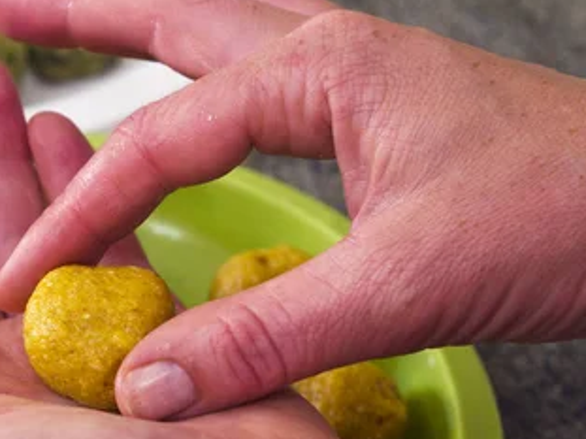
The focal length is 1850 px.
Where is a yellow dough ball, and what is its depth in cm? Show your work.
Position in the image: (91, 326)
Edge pixels: (40, 377), (147, 270)
Size in the image = sqrt((147 - 40)^2 + (377 - 270)^2) = 151 px
Real size: about 3.1 cm
Distance = focal length * real size / size in the image = 1850 * 3.1 / 151 = 38.0 cm
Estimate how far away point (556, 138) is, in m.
0.362
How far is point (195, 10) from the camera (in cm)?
41.6
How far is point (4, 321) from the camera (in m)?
0.409
